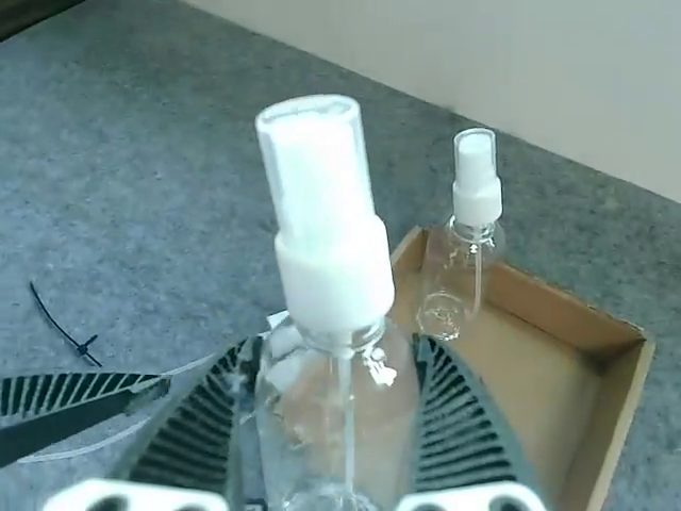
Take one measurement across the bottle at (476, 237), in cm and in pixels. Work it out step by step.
Real size ≈ 3.6 cm
Edge pixels: (438, 227), (505, 245)
Size in the image = √((505 - 438)² + (245 - 227)²) = 69 px
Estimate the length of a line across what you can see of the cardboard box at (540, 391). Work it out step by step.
Real size ≈ 10.0 cm
Edge pixels: (458, 351), (626, 433)
Size in the image = √((626 - 458)² + (433 - 351)²) = 187 px
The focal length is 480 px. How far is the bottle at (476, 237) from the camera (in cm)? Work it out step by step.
Distance from the camera = focal length · real size / size in the image = 480 · 3.6 / 69 = 25.0 cm
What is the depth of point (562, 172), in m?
0.403
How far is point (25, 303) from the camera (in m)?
0.331
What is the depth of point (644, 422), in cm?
28.1
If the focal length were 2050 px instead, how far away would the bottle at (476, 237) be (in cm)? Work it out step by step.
Distance from the camera = focal length · real size / size in the image = 2050 · 3.6 / 69 = 107.0 cm
